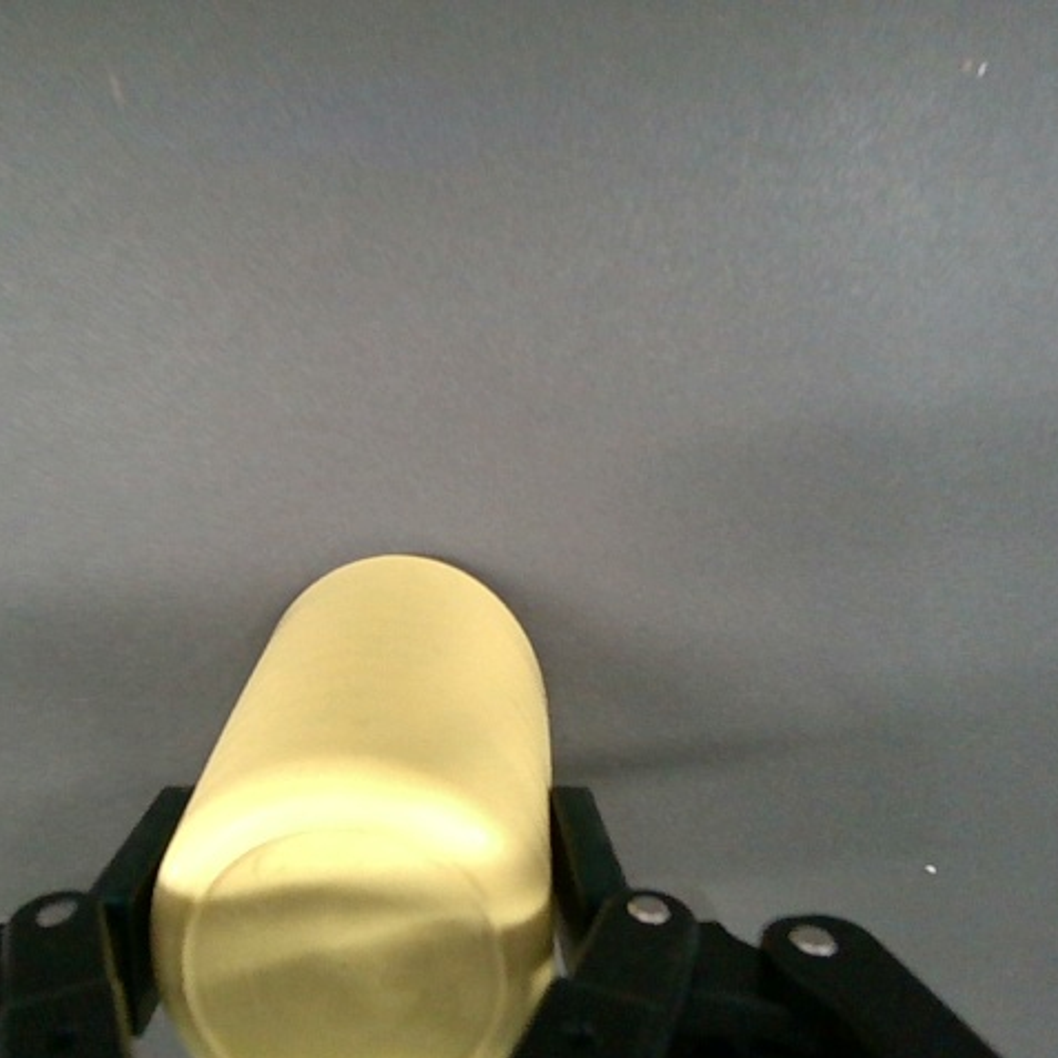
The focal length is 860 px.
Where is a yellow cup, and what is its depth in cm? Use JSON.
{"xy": [351, 903], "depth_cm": 11.4}
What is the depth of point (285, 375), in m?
0.19
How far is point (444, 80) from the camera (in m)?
0.18
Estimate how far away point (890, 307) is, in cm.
18.0
